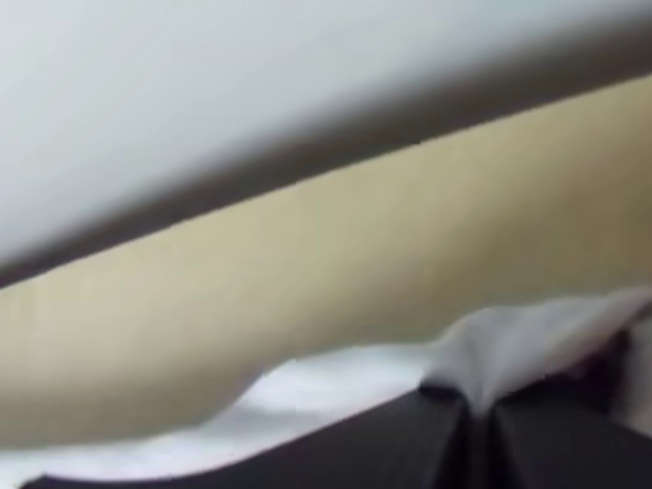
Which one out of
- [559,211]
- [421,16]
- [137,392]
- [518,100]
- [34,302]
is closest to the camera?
[559,211]

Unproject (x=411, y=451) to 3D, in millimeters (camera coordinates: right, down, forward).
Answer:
(8, 22, 67)

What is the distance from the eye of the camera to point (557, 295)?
141 mm

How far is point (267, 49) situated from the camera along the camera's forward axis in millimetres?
180

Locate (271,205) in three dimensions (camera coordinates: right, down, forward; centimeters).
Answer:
(-1.7, -1.2, 20.6)

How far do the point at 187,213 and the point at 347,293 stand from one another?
0.130 m

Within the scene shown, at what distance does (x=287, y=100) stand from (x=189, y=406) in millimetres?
102

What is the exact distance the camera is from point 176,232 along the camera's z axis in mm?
233

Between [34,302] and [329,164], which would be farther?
[34,302]

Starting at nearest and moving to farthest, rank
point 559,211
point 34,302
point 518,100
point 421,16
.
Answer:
point 559,211
point 421,16
point 518,100
point 34,302

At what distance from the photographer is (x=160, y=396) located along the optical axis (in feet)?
0.723

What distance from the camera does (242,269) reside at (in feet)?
0.680

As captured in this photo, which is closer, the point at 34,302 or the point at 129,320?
the point at 129,320

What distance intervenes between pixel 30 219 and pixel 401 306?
20.1 centimetres

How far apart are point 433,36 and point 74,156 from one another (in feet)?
0.458

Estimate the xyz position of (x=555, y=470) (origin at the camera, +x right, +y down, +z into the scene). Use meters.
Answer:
(0.021, 0.022, 0.058)

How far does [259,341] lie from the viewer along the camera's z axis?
0.641 ft

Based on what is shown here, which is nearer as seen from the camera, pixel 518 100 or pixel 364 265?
pixel 364 265

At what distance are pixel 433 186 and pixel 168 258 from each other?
0.107 meters

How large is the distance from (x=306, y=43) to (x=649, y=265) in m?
0.107

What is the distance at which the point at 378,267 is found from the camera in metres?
0.174

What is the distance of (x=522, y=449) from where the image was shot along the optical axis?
0.221ft

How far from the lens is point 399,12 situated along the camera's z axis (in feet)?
0.544
